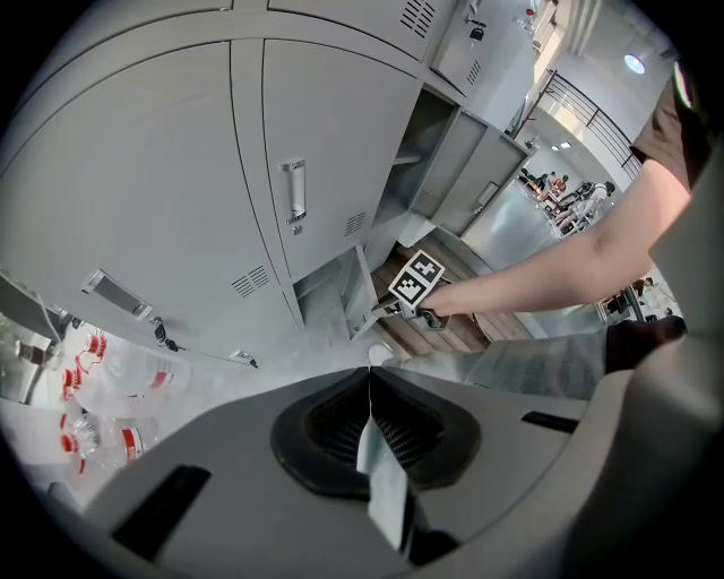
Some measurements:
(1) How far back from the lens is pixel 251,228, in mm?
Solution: 224 millimetres
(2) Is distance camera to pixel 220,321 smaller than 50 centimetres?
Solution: Yes
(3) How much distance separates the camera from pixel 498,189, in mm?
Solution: 446 millimetres
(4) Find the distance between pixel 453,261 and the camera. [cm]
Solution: 104.6 centimetres
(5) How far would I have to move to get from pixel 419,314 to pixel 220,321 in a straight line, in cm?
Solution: 42.3 centimetres
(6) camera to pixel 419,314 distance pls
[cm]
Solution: 34.2 centimetres
